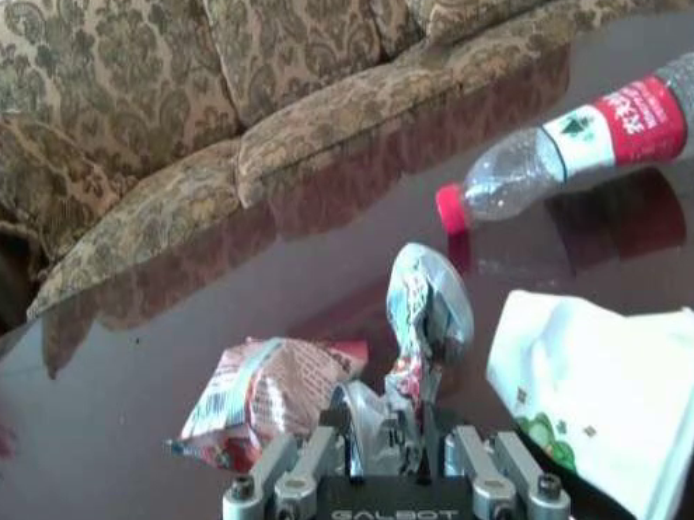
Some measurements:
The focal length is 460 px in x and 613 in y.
How far back from the lens is the surface at x=114, y=121?
60.1 inches.
How much distance separates the camera from the surface at x=361, y=66?
63.5 inches.
Is the white wrapper at x=604, y=387 less than 12 inches away from where the picture was taken? Yes or no?
Yes.
Can you measure the white wrapper at x=604, y=387 to the surface at x=114, y=121?
64.5 inches.
What's the range from the camera to the pinkish-red wrapper at x=272, y=393?
10.1 inches.
